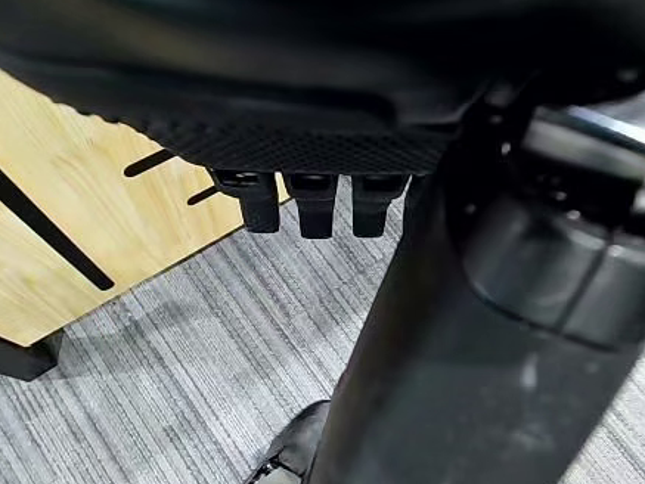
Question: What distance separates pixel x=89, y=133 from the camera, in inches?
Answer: It's 13.5 in away.

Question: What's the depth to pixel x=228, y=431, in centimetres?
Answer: Estimated at 56.7 cm.

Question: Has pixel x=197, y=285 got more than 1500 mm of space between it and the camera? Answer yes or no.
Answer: No

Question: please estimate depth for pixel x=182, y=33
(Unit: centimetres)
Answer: Looks like 4.9 cm.

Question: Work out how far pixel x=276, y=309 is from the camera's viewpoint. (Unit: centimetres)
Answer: Roughly 63.1 cm.

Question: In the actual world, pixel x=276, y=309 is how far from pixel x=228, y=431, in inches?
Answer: They're about 6.8 in apart.

